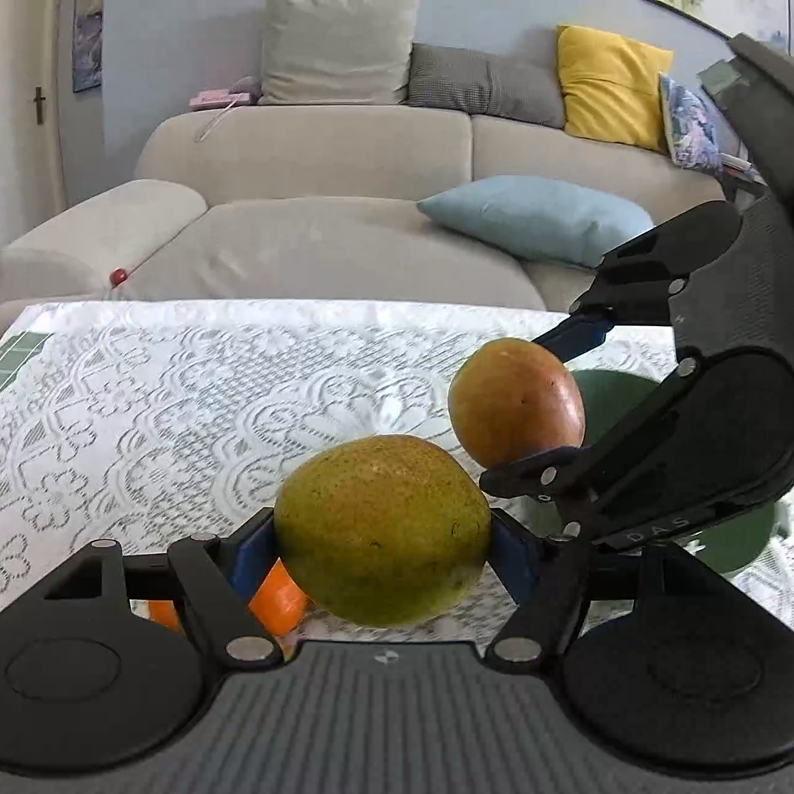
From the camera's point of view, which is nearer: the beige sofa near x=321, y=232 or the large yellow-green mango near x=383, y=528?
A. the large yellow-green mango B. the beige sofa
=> A
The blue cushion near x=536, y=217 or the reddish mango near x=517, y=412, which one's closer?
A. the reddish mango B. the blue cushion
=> A
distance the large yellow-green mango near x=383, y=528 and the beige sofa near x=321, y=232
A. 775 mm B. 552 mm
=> A
